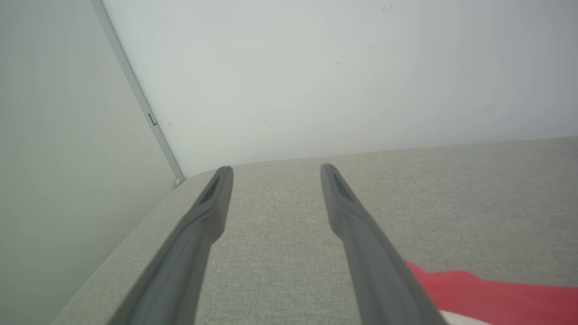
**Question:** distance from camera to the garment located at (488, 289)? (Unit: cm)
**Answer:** 17.1 centimeters.

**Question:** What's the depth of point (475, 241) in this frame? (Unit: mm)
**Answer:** 214 millimeters.

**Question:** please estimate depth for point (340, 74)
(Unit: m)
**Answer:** 0.530 meters.

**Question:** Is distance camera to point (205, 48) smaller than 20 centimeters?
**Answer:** No.

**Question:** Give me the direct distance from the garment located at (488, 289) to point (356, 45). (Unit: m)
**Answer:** 0.482 meters.

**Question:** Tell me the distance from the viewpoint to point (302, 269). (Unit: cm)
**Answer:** 22.8 centimeters.

